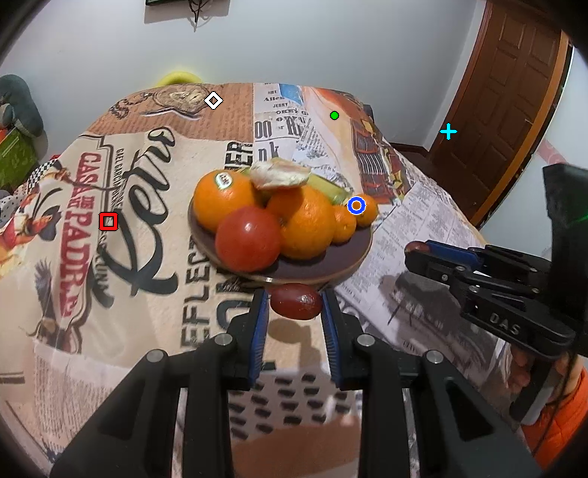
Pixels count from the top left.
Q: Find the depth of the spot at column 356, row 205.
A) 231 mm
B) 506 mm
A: A
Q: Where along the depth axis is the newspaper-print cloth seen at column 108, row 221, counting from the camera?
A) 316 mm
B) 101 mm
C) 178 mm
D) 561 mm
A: C
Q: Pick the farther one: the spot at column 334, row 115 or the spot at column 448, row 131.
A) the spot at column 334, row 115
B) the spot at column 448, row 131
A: B
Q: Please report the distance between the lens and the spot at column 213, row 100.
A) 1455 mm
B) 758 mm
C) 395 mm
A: C
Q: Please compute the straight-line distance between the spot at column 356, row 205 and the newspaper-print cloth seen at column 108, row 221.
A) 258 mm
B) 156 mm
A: A
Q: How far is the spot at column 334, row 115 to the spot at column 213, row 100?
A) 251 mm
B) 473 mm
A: A
